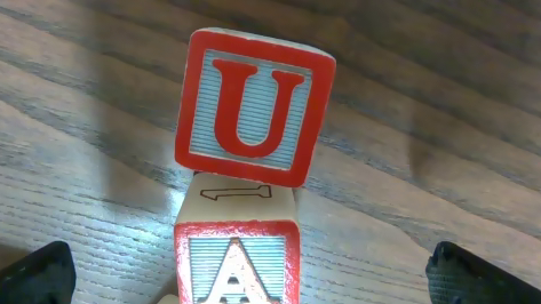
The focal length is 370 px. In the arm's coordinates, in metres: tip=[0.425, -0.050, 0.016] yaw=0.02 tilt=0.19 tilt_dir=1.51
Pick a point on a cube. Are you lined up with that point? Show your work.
Cube: at (236, 272)
Going straight down, the gripper lands at: (244, 264)
Offset right in the picture ≈ -0.002 m
Offset up in the picture ≈ 0.002 m
Picture right, in the arm's axes = (cos(yaw), sin(yaw)) = (cos(0.02), sin(0.02)) = (1.000, 0.020)
Picture up, in the arm's axes = (-sin(yaw), cos(yaw)) = (-0.020, 1.000)
Move = offset right × picture right + offset up × picture up = -0.002 × (1.000, 0.020) + 0.002 × (-0.020, 1.000) = (-0.002, 0.002) m
Target = tip + move = (0.425, -0.050) + (-0.002, 0.002) = (0.423, -0.048) m
Distance to move = √((-0.002)² + 0.002²) = 0.003 m
Lined up (within 0.02 m)? 0.003 < 0.02, so yes
